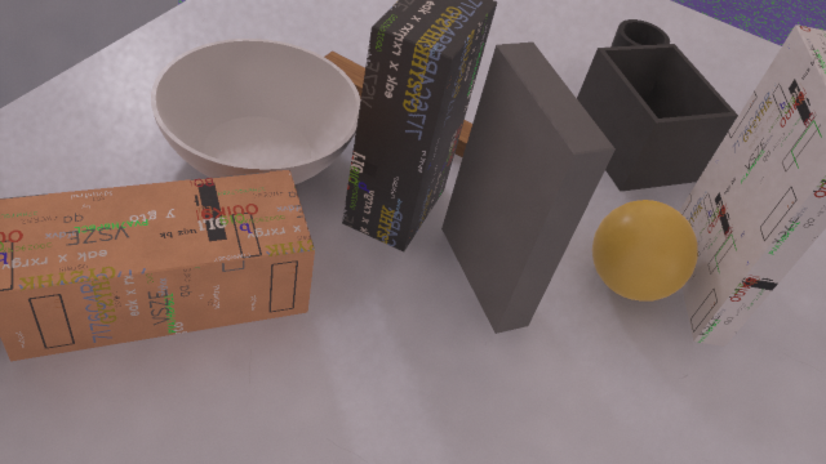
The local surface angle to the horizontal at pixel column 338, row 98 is 66 degrees.
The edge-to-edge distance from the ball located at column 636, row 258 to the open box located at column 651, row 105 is 5.9 centimeters.
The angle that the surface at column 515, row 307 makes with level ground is 90 degrees.
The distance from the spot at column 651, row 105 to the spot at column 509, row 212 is 27.9 centimeters.
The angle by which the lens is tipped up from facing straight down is 43 degrees.
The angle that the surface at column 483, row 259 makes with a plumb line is 0 degrees.
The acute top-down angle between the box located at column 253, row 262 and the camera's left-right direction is 19 degrees.
